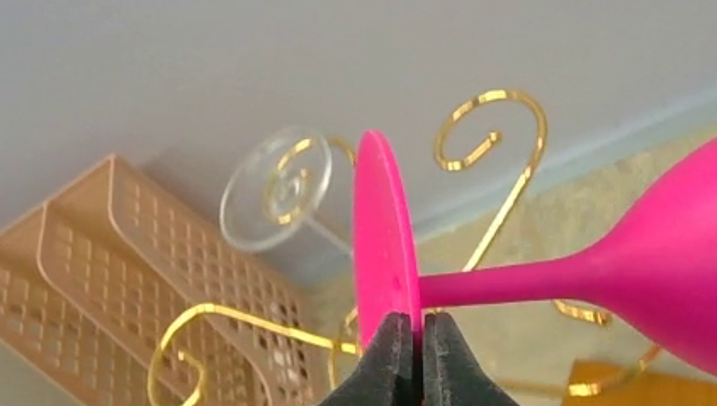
Let me check the distance from the point at (678,141) to the point at (556,87). Give it in cm. 12.9cm
How far would I have to move to get from the point at (333,133) to the point at (496,9) in a straight line, in cm? 18.8cm
The point at (496,9) and the point at (157,175): how much farther off is the second one, in cm? 13.0cm
